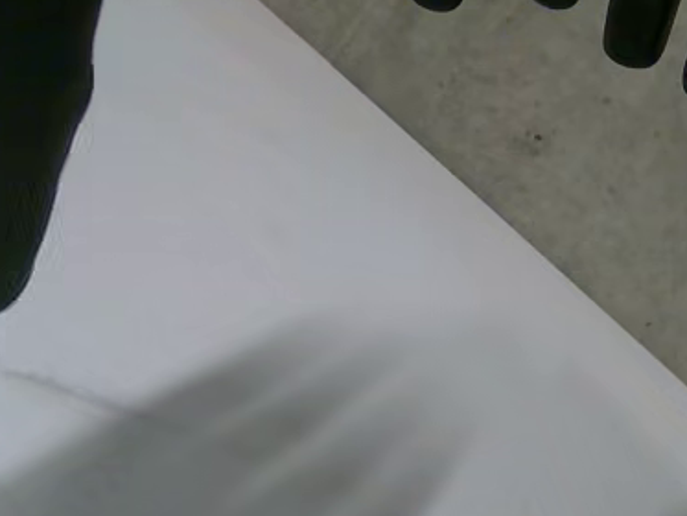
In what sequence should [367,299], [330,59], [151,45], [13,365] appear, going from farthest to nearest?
[330,59], [151,45], [367,299], [13,365]

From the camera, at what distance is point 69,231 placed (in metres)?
0.281

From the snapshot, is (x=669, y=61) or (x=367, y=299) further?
(x=669, y=61)

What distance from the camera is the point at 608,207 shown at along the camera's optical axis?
2.061ft

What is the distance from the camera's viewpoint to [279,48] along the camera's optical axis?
0.647m

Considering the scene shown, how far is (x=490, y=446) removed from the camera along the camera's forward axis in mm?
337

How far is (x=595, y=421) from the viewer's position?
0.432 m

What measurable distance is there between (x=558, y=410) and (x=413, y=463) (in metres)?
0.154

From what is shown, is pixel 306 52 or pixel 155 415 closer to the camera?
pixel 155 415

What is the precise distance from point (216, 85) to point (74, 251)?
0.233 meters

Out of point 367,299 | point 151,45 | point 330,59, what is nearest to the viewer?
point 367,299

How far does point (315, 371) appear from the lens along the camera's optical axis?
30.3 centimetres

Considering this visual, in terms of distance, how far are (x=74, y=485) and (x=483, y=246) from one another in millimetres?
415

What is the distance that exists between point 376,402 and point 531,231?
39.6cm

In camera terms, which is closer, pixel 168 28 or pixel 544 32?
pixel 168 28

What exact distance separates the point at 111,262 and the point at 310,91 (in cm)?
35.3

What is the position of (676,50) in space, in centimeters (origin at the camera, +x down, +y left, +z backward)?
(-17.2, -27.7, -57.9)

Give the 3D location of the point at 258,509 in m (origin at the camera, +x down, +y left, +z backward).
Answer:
(0.079, 0.026, -0.230)

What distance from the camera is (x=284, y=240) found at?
0.373 m

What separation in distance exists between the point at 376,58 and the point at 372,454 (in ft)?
1.644

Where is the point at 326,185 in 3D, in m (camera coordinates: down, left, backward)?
(-0.046, 0.010, -0.465)

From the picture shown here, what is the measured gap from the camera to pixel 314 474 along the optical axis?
10.08 inches

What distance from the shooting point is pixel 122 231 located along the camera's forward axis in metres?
0.300
